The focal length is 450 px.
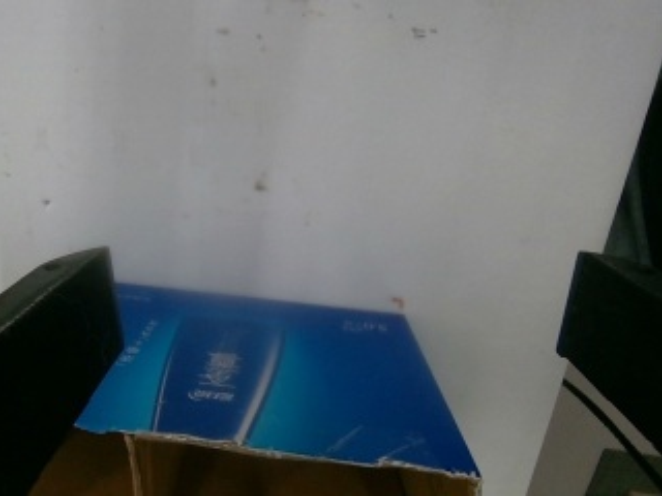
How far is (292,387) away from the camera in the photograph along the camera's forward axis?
233 millimetres

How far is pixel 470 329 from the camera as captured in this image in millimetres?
359

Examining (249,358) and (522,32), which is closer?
(249,358)

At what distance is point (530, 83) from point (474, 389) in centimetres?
23.5

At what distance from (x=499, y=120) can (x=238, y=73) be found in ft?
0.584

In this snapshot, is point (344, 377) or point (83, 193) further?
point (83, 193)

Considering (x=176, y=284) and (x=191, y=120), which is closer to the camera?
(x=191, y=120)

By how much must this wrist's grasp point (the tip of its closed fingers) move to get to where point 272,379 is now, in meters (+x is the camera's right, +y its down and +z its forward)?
(-0.032, 0.062, 0.123)

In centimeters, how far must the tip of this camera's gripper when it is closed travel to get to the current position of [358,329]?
20.5

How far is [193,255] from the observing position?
0.326m

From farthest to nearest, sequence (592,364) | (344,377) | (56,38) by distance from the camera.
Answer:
(56,38)
(344,377)
(592,364)

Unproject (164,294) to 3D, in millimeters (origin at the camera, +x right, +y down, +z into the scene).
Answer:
(-122, 34, 320)

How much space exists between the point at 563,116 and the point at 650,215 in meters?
0.193

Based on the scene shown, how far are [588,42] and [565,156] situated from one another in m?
0.073

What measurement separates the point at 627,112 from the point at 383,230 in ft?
0.592

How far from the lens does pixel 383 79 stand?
0.300m

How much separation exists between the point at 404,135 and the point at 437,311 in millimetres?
136

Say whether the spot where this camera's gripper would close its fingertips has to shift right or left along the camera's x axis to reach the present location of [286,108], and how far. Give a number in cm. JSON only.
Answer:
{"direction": "left", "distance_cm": 3.0}

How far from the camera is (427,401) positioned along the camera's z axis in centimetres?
24.2

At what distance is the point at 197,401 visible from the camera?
0.210 meters

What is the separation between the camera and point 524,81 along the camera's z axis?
307mm

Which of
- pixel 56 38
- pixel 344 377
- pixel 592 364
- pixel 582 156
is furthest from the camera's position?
pixel 582 156

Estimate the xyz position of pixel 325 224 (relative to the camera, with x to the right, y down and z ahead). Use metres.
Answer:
(-0.004, -0.017, 0.326)

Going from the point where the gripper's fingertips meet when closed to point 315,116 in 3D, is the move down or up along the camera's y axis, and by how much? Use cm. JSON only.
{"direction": "up", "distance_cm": 9.6}

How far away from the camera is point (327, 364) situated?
0.261m

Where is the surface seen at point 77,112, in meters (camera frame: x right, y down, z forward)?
(-0.172, -0.092, 0.291)

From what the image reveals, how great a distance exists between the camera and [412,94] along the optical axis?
0.304m
